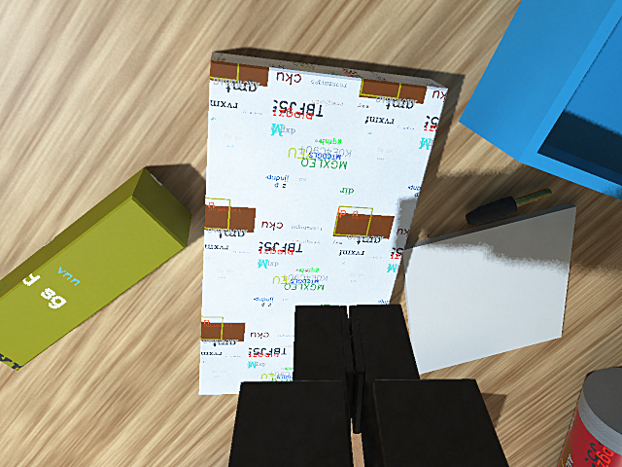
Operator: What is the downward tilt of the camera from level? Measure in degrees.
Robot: Approximately 59°
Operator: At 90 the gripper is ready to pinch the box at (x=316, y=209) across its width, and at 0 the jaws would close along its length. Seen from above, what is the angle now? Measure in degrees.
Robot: Approximately 81°
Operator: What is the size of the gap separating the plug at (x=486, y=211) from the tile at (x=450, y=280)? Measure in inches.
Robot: Approximately 0.2 in
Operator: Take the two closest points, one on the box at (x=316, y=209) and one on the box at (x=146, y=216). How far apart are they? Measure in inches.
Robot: Approximately 0.2 in
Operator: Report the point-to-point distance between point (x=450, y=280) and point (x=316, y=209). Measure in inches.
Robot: Approximately 3.5 in
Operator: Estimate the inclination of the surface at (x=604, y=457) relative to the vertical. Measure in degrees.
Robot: Approximately 28°
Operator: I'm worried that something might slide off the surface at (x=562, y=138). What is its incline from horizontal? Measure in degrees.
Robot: Approximately 0°
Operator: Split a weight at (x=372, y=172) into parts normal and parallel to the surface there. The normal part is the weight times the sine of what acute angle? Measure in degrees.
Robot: Approximately 90°
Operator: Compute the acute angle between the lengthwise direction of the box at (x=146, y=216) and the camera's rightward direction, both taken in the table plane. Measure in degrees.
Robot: Approximately 35°
